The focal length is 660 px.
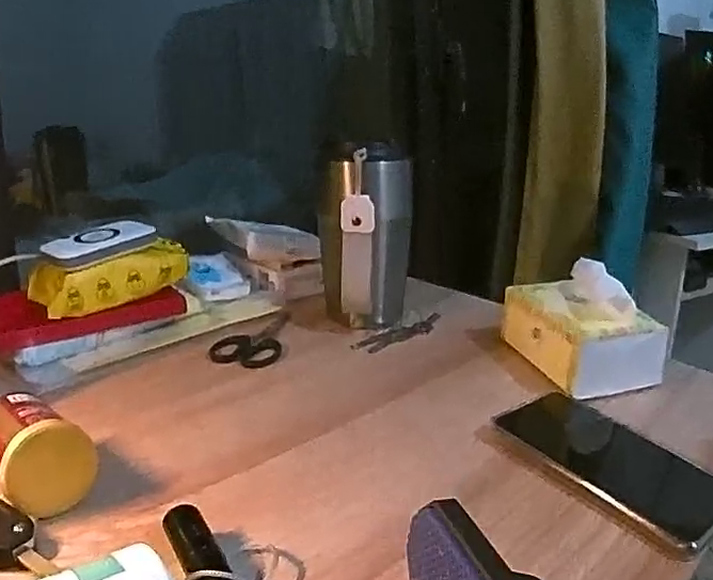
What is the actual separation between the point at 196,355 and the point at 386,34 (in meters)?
0.854

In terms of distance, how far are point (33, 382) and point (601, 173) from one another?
94.5 centimetres

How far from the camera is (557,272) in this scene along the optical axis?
3.810ft

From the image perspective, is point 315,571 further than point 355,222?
No

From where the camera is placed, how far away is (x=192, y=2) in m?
0.818

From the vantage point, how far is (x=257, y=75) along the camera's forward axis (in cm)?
95.4

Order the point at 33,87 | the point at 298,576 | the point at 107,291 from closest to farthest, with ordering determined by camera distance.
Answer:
1. the point at 298,576
2. the point at 107,291
3. the point at 33,87

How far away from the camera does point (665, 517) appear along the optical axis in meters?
0.318

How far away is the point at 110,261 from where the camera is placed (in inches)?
20.65

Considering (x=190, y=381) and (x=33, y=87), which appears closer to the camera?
(x=190, y=381)

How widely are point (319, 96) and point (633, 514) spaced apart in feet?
3.012

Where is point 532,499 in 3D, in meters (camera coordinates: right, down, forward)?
(0.105, 0.114, 0.354)

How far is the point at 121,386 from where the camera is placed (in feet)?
1.551

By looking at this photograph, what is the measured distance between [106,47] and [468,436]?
1.974 ft

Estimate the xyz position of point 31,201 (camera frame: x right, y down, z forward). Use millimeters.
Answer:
(-352, -102, 656)

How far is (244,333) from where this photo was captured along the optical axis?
1.876 ft

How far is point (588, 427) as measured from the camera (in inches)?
15.87

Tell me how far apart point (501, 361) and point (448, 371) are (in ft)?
0.162

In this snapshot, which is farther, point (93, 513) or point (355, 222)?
point (355, 222)

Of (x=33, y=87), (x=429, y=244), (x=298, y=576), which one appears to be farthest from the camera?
(x=429, y=244)

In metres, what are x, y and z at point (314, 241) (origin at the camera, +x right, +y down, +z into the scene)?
(-0.043, -0.049, 0.673)

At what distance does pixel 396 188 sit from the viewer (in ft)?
1.805

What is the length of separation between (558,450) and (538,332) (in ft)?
0.446
